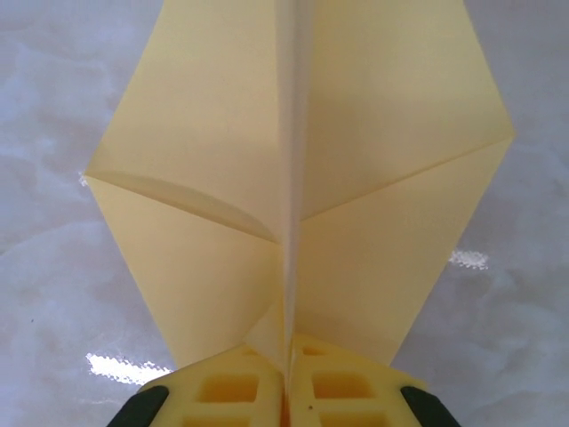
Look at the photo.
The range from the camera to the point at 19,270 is 9.7 cm.
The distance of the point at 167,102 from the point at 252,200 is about 3.5 cm.
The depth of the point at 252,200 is 9.4 cm.
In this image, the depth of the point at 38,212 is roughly 9.6 cm.
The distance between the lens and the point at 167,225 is 9.5 cm.
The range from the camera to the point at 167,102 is 9.4 cm.
